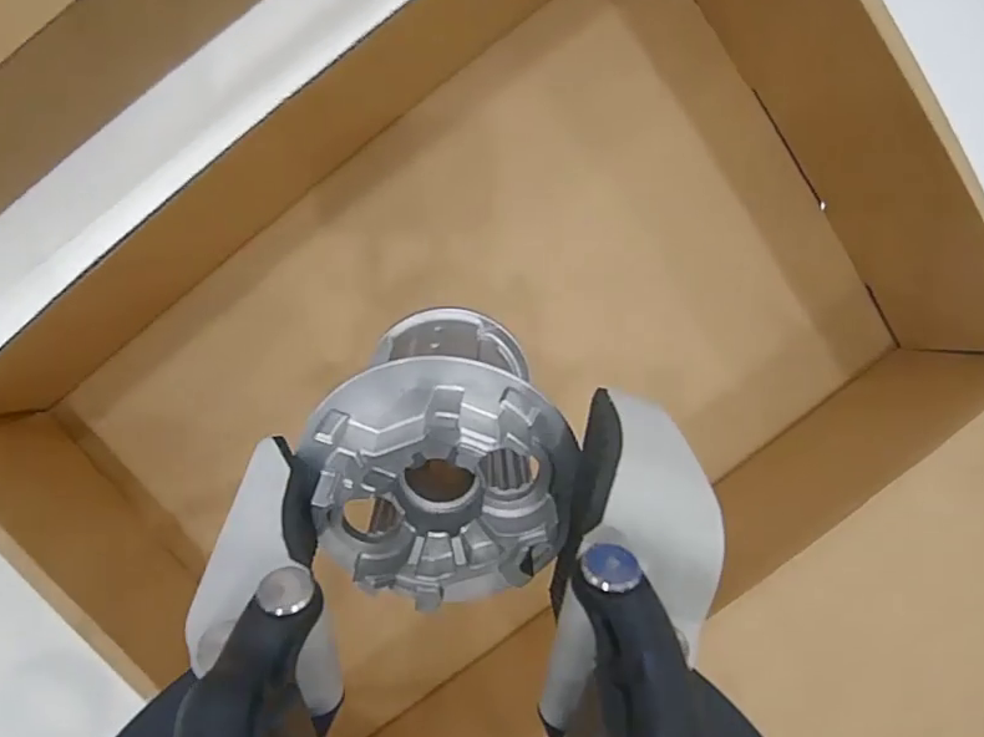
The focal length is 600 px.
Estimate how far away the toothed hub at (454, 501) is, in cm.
11.5
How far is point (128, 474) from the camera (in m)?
0.251
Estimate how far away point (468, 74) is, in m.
0.232
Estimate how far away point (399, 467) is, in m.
0.106
